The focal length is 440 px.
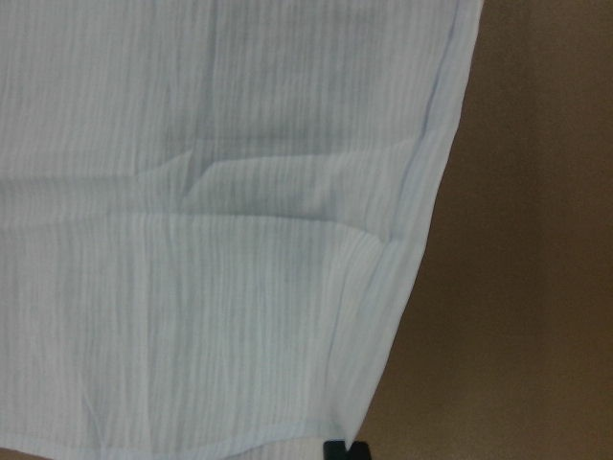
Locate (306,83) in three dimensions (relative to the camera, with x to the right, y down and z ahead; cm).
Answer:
(0.0, -6.9, 21.2)

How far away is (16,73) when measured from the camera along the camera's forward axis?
0.231 metres

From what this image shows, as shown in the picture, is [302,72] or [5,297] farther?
[5,297]

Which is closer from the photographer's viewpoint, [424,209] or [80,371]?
[424,209]

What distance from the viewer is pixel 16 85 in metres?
0.231

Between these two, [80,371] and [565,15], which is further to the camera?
[80,371]

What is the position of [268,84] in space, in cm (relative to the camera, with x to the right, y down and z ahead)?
(-1.9, -7.0, 21.4)

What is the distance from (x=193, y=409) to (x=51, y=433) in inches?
3.21

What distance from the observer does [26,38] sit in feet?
0.753

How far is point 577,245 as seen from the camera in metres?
0.201

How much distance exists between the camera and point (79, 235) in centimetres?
22.9

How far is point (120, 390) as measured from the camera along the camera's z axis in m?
0.230

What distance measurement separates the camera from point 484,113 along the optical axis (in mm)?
204

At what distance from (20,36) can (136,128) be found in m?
0.081

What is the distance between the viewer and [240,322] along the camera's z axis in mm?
221

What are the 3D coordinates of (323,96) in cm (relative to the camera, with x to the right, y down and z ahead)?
(0.7, -6.3, 21.1)

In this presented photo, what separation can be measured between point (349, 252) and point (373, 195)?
3.0cm

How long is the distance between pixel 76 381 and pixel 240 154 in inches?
5.83

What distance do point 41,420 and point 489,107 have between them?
0.913 feet

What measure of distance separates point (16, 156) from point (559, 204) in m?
0.270

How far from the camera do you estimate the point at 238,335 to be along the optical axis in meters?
0.222
